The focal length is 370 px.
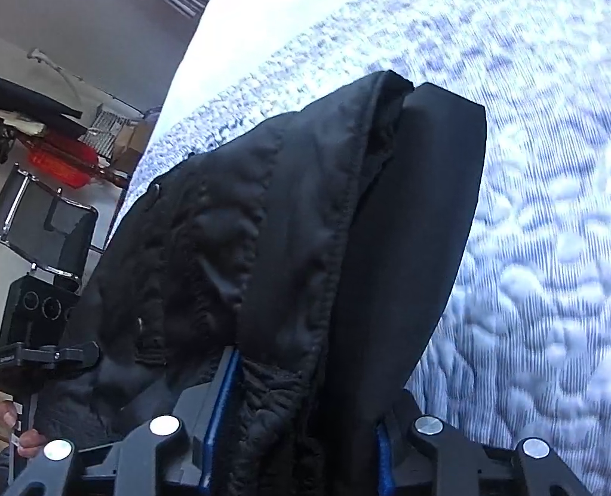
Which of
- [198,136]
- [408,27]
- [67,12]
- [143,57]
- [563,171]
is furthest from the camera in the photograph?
[143,57]

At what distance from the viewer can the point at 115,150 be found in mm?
2171

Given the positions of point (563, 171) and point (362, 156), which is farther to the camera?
point (563, 171)

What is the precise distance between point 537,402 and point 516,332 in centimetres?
3.6

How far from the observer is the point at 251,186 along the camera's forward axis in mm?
110

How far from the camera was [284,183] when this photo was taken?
10.0 cm

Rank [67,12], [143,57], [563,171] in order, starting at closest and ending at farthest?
[563,171] → [67,12] → [143,57]

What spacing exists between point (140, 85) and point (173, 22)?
61.9cm

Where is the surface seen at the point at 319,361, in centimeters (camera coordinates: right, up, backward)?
(0.3, -2.6, -8.3)

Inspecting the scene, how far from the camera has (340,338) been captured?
85 mm

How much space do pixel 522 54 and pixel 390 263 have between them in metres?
0.232

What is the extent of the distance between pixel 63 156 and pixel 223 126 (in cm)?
184.4

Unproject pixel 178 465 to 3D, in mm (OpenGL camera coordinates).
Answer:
(-26, -45, -63)

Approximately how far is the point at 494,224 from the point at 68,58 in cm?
278.8

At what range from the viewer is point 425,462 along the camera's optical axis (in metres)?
0.065

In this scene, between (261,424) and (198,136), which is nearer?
(261,424)

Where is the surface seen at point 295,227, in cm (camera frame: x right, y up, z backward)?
(-0.3, 0.5, -9.2)

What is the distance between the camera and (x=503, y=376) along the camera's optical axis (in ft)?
0.490

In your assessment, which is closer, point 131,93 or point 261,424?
point 261,424

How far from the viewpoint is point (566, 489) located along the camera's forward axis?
1.79 inches

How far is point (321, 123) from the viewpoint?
0.320 ft

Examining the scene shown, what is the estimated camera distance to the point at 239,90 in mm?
596
